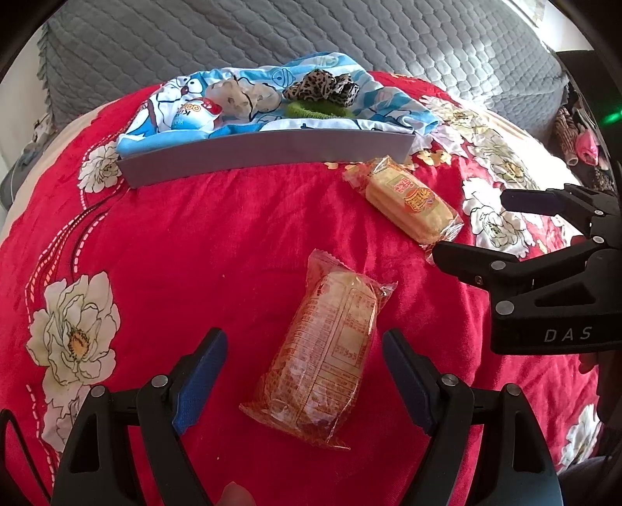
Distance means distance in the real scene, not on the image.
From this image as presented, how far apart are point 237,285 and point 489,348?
0.578ft

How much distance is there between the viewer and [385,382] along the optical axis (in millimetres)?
115

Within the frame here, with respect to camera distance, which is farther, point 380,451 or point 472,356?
point 472,356

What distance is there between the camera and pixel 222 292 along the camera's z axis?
14.2cm

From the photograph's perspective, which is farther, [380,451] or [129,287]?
[129,287]

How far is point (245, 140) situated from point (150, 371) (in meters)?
0.190

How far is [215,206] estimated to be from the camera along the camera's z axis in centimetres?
17.9

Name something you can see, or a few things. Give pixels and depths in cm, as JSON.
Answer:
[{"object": "grey tray", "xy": [264, 154], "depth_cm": 19.8}]

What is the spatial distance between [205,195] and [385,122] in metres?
0.189

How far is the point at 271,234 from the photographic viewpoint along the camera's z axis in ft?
0.540

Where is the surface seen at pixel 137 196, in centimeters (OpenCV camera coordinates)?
(-16.7, -6.9, 18.6)

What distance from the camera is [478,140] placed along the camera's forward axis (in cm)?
27.5

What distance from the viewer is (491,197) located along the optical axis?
198 mm

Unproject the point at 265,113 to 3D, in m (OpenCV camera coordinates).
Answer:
(-0.051, -0.187, 0.247)

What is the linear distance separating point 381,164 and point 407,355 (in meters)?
0.152

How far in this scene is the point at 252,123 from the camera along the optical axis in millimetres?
244

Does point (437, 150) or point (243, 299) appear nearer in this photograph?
point (243, 299)

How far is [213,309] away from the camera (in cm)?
13.6
